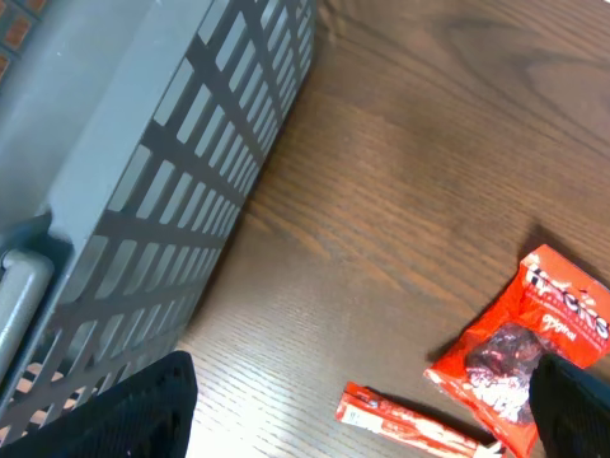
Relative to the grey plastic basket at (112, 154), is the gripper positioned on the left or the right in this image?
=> right
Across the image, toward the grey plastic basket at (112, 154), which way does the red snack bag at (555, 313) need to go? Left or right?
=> left
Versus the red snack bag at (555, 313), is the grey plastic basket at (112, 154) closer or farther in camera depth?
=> closer
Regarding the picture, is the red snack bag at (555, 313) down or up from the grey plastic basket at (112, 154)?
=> down
